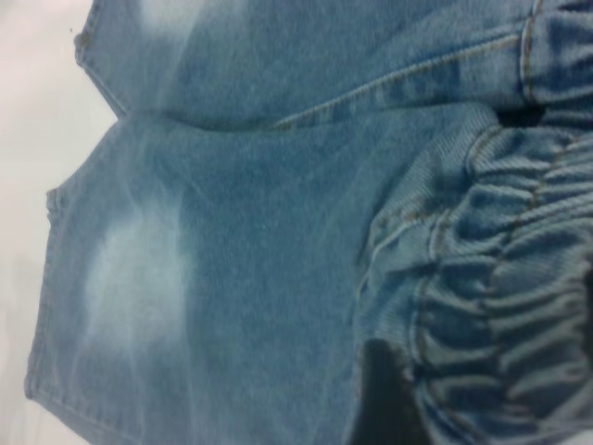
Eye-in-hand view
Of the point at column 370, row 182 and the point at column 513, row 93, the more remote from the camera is the point at column 370, row 182.
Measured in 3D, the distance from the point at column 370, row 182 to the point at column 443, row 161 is 38 millimetres.
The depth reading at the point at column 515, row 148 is 186 millimetres.
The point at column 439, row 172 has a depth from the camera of 200 millimetres.
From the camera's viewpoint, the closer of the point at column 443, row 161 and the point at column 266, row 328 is the point at column 443, row 161.
